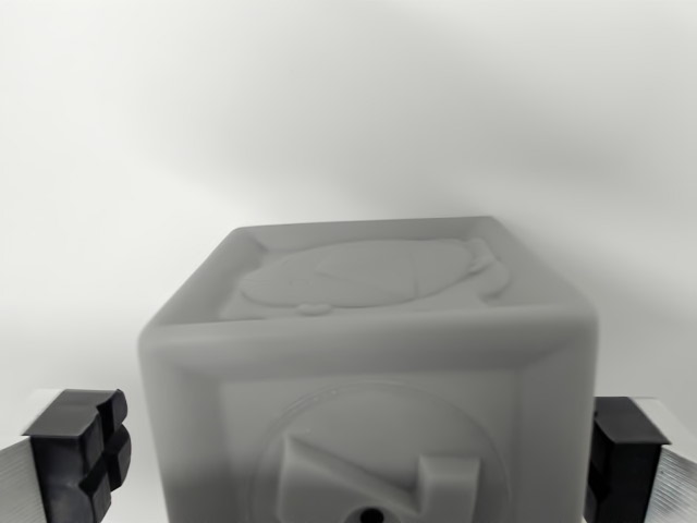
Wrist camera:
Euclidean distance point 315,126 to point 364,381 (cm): 6
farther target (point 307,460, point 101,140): point 101,140
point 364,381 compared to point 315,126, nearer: point 364,381
